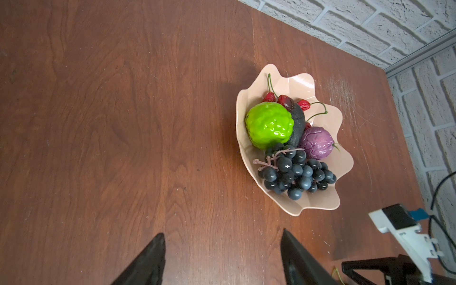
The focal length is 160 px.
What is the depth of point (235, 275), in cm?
24.8
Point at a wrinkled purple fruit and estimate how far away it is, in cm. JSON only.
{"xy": [317, 143], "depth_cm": 29.3}
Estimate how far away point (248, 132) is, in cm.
28.3
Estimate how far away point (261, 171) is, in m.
0.239
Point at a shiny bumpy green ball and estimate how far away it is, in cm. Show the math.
Location: (269, 125)
Edge pixels: (247, 132), (291, 115)
Span in the image = sqrt((291 - 247)^2 + (132 - 115)^2) = 47 px
Real span ≈ 7.7 cm
Distance = focal length * real span / span in the image = 160 * 7.7 / 47 = 26.2 cm
